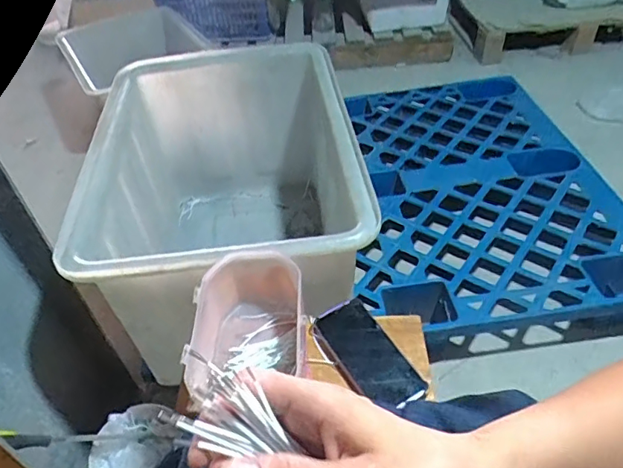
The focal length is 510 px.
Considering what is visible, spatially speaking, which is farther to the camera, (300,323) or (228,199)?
(228,199)

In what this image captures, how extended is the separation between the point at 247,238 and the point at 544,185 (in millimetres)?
786

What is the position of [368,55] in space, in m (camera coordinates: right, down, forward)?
(0.226, -0.713, 2.033)

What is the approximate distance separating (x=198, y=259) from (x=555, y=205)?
3.272 feet

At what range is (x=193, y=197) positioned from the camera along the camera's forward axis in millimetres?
1405

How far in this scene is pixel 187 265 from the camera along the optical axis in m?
0.696

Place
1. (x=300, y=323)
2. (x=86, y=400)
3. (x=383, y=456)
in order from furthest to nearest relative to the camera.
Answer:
(x=86, y=400) → (x=300, y=323) → (x=383, y=456)

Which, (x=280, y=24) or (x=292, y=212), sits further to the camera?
(x=280, y=24)

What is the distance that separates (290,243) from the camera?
716 millimetres

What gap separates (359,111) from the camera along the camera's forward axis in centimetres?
156.9

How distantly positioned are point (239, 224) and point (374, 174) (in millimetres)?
423

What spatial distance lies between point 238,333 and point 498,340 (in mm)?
693

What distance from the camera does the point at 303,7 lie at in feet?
6.229

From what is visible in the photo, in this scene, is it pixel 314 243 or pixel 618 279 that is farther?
pixel 618 279

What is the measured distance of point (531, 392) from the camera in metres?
1.118

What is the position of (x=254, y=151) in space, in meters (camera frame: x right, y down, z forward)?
(-0.148, -0.212, 1.313)

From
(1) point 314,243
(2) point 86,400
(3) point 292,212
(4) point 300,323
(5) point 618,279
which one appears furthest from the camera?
(3) point 292,212

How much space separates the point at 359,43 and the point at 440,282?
4.033 ft

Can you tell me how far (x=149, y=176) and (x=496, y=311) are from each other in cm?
82.1

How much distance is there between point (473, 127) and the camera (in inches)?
59.04

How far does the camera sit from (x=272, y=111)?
1206 millimetres

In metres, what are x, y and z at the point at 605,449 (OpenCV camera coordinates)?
(0.167, 0.122, 0.289)

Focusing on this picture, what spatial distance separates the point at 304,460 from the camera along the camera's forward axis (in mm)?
236
